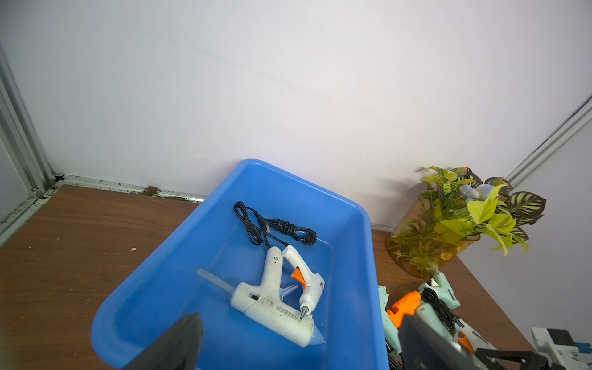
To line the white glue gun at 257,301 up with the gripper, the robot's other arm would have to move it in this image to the right.
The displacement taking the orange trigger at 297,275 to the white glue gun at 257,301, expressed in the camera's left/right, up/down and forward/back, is 6.2 centimeters to the left, 1.9 centimeters down and 5.7 centimeters back.
